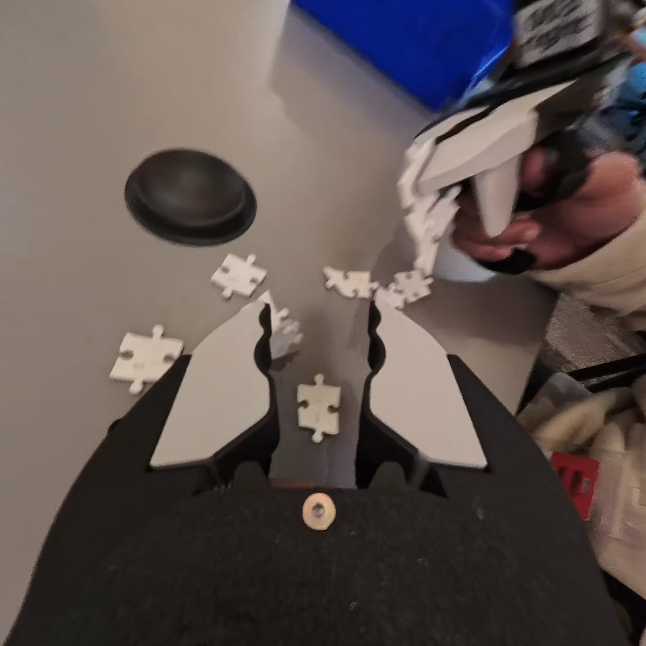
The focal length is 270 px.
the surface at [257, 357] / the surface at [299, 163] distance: 0.237m
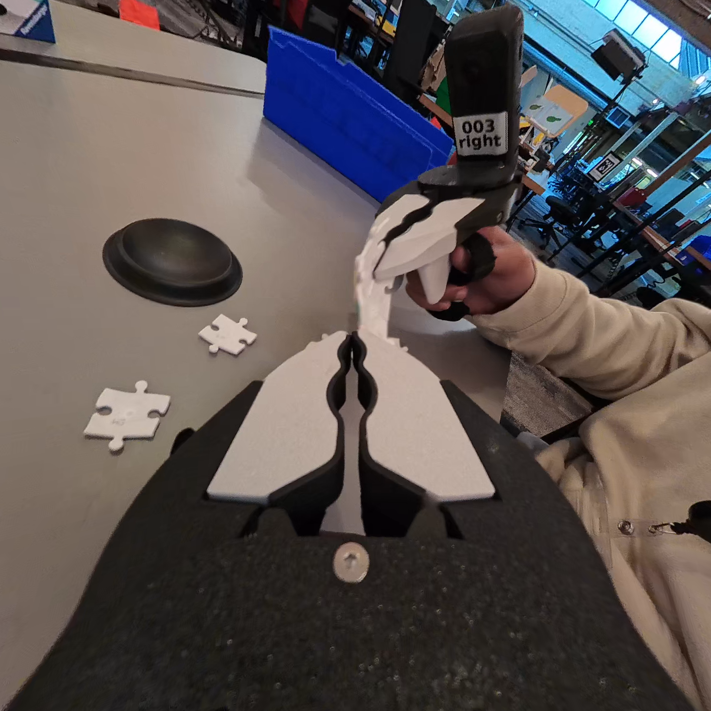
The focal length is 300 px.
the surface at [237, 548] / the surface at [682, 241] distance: 4.038m
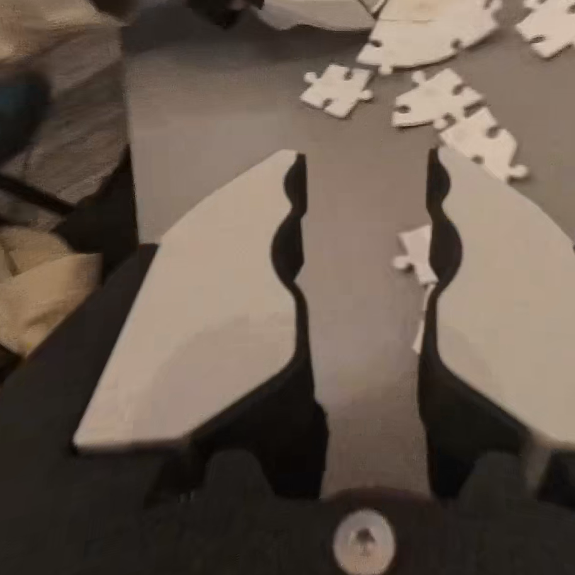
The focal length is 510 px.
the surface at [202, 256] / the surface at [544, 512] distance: 0.065m
